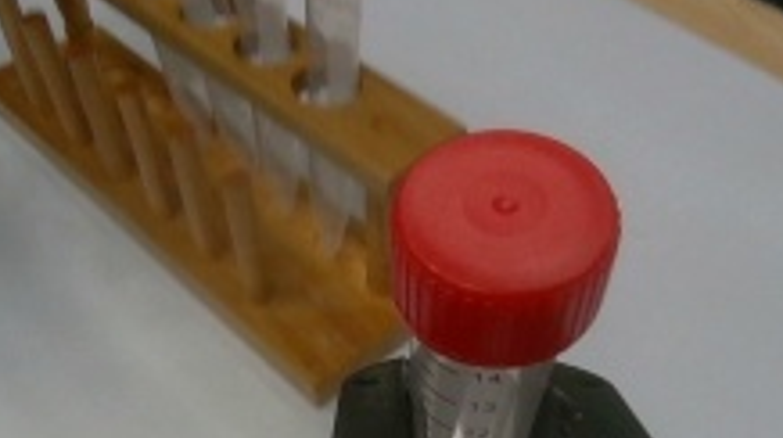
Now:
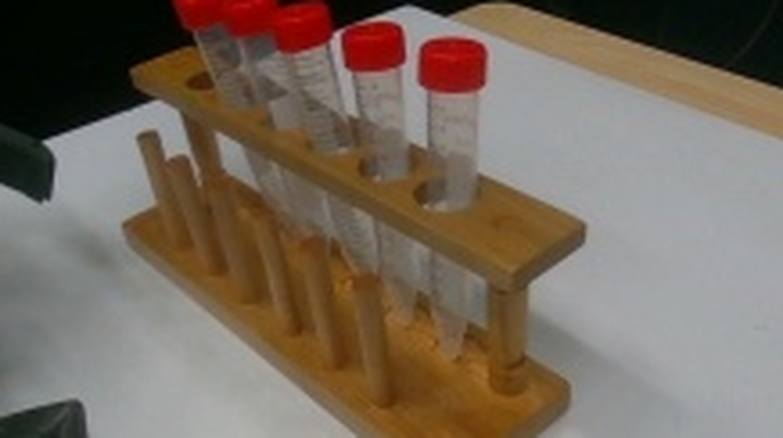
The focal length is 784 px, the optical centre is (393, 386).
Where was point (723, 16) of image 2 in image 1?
out of view
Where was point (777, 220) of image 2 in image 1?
[669, 119]
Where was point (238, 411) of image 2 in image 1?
[108, 299]
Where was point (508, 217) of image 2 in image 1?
[388, 116]
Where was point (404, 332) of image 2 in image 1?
[283, 224]
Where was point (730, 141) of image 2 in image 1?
[635, 27]
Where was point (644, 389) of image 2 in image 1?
hidden
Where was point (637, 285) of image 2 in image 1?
hidden
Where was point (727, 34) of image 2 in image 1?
out of view
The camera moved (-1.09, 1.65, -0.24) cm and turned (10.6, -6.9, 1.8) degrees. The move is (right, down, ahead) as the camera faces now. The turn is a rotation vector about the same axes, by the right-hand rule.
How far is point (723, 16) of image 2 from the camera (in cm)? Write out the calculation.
Match in image 1: out of view, so can't triangulate
Depth by eye: about 144.8 cm
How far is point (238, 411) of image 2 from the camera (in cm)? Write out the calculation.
Match in image 1: (108, 299)
Lens distortion: small
With the camera's turn undone = (108, 299) rotated by (-10.6, 6.9, -1.8) degrees = (211, 452)
Disparity in y = 452 - 411 = 41 px
Pixels from centre = 452 - 386 = 66 px
Depth = (focal length * move down - pixels from centre * move ahead) / disparity = (784 * 1.65 - 66 * (-0.24)) / 41 = (1293.6 - (-15.84)) / 41 = 1309.44 / 41 = 31.9 cm
